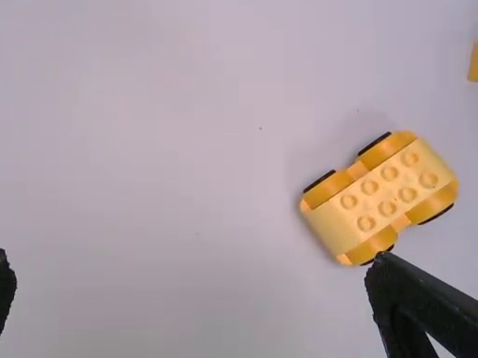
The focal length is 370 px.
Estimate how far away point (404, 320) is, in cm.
8.1
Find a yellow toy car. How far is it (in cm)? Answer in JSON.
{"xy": [398, 186], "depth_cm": 22.5}
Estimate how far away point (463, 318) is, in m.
0.063
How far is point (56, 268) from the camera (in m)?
0.277
